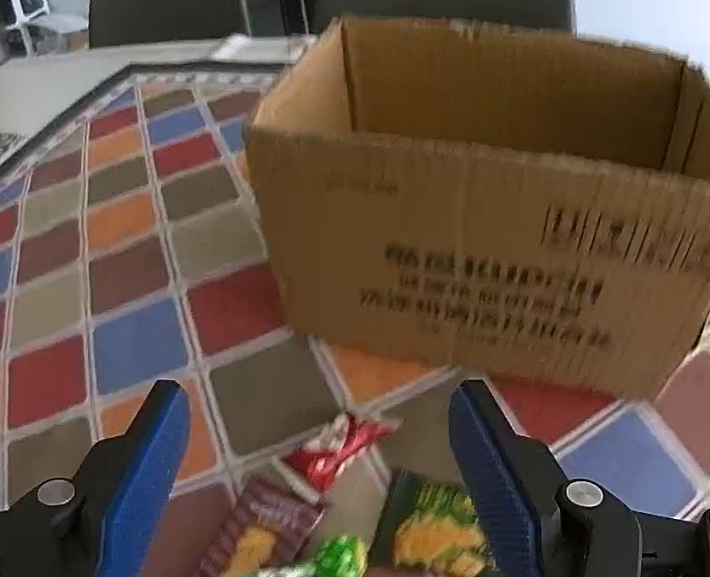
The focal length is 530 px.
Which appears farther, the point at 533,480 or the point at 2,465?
the point at 2,465

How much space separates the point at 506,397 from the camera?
0.941 ft

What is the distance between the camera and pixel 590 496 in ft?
0.252

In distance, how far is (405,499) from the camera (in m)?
0.246

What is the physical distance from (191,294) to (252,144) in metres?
0.173

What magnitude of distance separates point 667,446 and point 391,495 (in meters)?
0.157

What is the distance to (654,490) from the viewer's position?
23.4 centimetres

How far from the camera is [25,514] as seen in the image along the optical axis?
6.7cm

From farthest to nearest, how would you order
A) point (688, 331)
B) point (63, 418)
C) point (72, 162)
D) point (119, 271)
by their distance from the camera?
point (72, 162) > point (119, 271) > point (63, 418) > point (688, 331)

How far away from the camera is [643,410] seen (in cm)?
26.6

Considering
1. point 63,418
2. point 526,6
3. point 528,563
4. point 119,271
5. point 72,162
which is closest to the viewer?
point 528,563

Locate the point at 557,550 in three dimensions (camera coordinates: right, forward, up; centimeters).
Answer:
(3.2, 7.1, -4.1)

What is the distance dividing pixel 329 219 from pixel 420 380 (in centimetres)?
11.5

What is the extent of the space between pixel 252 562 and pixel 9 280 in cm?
33.6

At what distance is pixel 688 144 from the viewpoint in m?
0.253

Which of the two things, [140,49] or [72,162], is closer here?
[72,162]

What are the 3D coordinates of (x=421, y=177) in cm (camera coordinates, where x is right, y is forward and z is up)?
(2.6, 20.4, 4.3)

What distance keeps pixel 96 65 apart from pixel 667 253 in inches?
34.33

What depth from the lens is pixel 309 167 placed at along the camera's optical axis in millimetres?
219

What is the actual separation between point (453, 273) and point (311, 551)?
151 mm

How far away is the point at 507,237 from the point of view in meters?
0.211

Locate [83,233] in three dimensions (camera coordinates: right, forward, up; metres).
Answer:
(-0.243, 0.426, 0.047)

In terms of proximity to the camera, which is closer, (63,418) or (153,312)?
(63,418)
